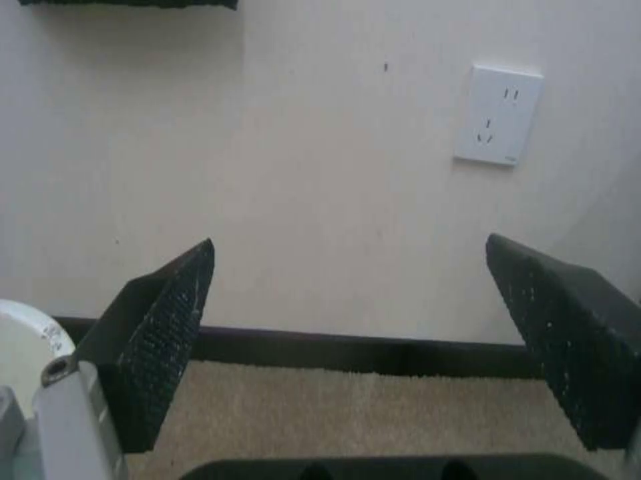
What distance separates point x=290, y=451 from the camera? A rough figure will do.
about 46 centimeters
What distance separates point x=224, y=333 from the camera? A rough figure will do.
about 55 centimeters
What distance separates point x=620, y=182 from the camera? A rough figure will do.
about 45 centimeters
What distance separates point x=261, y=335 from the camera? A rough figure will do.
about 55 centimeters
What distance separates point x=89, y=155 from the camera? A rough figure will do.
about 45 centimeters
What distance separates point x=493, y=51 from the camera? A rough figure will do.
about 38 centimeters
